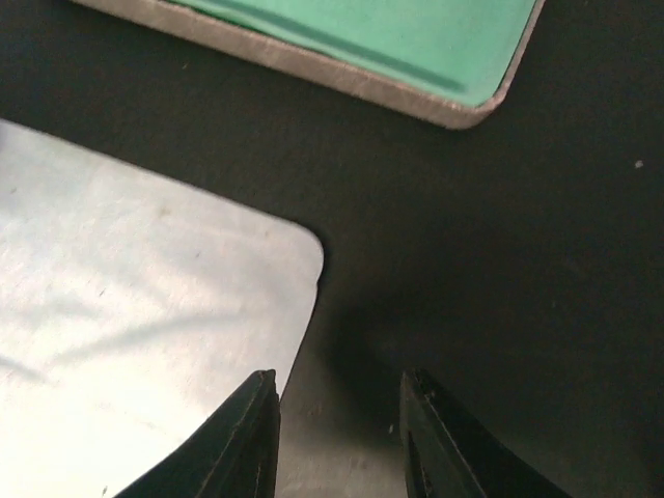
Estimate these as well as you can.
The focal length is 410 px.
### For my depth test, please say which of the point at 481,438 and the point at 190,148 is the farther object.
The point at 190,148

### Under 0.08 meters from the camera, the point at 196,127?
No

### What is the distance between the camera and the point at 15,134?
Approximately 0.134 meters

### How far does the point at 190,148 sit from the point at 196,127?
Approximately 0.007 meters

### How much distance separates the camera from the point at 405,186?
Approximately 0.116 meters

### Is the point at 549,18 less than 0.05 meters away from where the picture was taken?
No

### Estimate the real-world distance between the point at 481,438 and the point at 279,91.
Approximately 0.105 meters

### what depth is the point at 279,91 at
Approximately 0.122 meters

